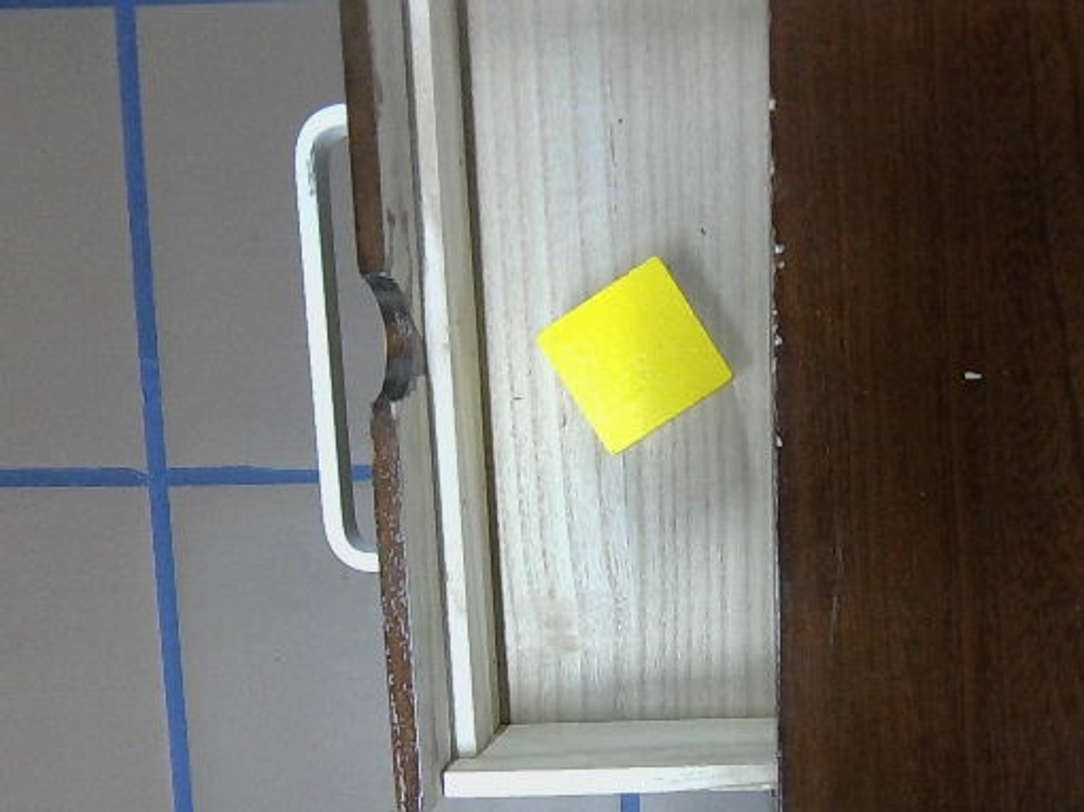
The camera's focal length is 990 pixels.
Question: What's the range from the camera to the yellow block?
[A] 189 mm
[B] 589 mm
[C] 334 mm
[D] 107 mm
Answer: C

Question: I'm curious how wide the yellow block is.
[A] 14 mm
[B] 26 mm
[C] 7 mm
[D] 50 mm
Answer: D

